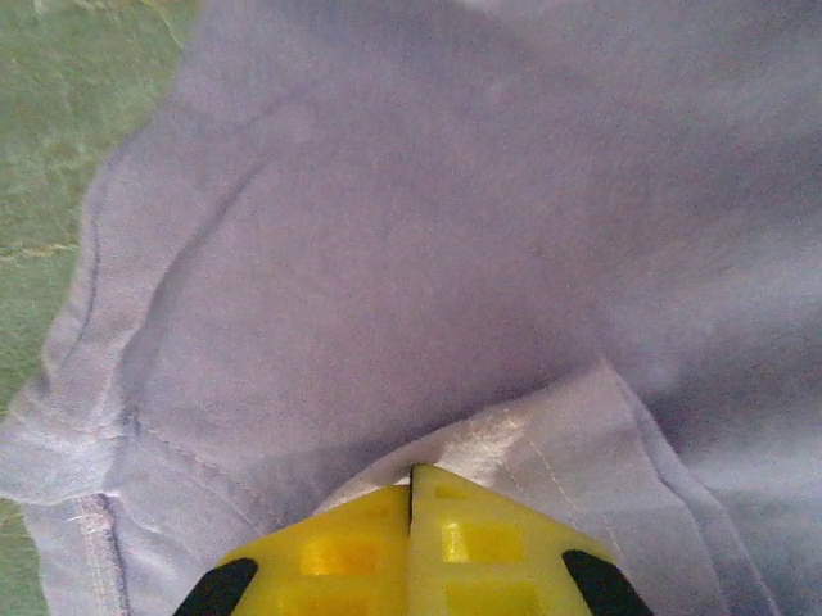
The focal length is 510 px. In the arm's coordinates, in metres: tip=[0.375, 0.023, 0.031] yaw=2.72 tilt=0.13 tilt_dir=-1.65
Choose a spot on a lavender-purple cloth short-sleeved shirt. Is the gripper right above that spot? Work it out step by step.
Lavender-purple cloth short-sleeved shirt: pixel (385, 231)
Where the gripper would land: (414, 458)
Gap right in the image ≈ -0.004 m
Gap up in the image ≈ 0.046 m
Image right, in the arm's axes = (cos(yaw), sin(yaw)) = (cos(2.72), sin(2.72)) = (-0.912, 0.409)
Image up, in the arm's axes = (-sin(yaw), cos(yaw)) = (-0.409, -0.912)
Move = gap right × image right + gap up × image up = -0.004 × (-0.912, 0.409) + 0.046 × (-0.409, -0.912) = (-0.015, -0.044) m
Goal = tip + move = (0.375, 0.023) + (-0.015, -0.044) = (0.360, -0.021) m
Distance to move = √((-0.015)² + (-0.044)²) = 0.046 m
Lined up (within 0.02 m)? 0.046 ≥ 0.02, so no
